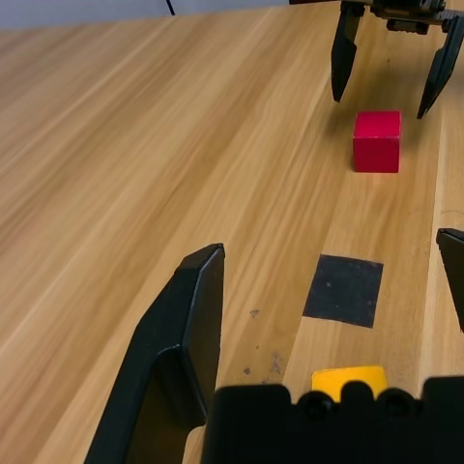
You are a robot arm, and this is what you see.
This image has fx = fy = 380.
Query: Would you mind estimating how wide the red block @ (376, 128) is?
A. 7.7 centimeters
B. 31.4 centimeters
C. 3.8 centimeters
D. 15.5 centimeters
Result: C.
